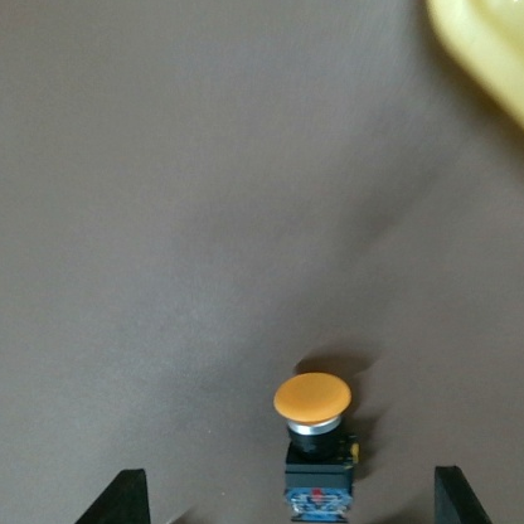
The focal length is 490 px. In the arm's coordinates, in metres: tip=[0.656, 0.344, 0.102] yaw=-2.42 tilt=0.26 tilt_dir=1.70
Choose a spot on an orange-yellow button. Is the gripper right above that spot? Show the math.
Orange-yellow button: at (309, 398)
Spot straight below the gripper: (329, 347)
Gap right in the image ≈ -0.007 m
Gap up in the image ≈ -0.017 m
Image right, in the arm's axes = (cos(yaw), sin(yaw)) = (cos(-2.42), sin(-2.42)) = (-0.751, -0.661)
Image up, in the arm's axes = (-sin(yaw), cos(yaw)) = (0.661, -0.751)
Move = gap right × image right + gap up × image up = -0.007 × (-0.751, -0.661) + (-0.017) × (0.661, -0.751) = (-0.006, 0.017) m
New position = tip + move = (0.656, 0.344) + (-0.006, 0.017) = (0.650, 0.361) m
Distance to move = √((-0.006)² + 0.017²) = 0.018 m
Lined up (within 0.02 m)? 0.018 < 0.02, so yes
